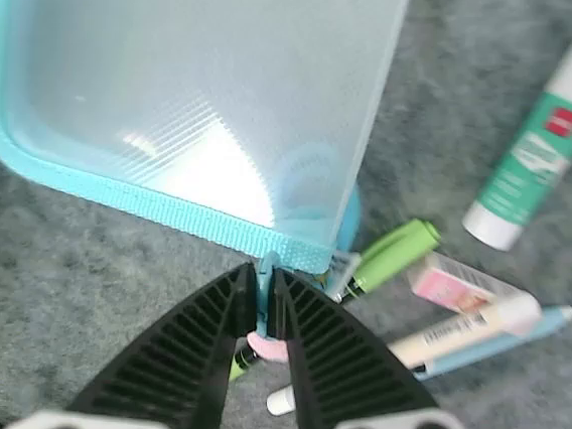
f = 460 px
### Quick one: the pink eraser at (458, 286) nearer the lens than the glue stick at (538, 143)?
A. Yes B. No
B

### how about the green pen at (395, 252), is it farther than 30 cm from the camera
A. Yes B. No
B

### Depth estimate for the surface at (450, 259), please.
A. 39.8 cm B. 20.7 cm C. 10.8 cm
B

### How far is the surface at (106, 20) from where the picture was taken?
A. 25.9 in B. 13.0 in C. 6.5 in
C

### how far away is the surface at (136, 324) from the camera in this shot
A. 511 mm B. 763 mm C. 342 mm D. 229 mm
D

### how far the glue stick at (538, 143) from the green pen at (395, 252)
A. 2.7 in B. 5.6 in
A

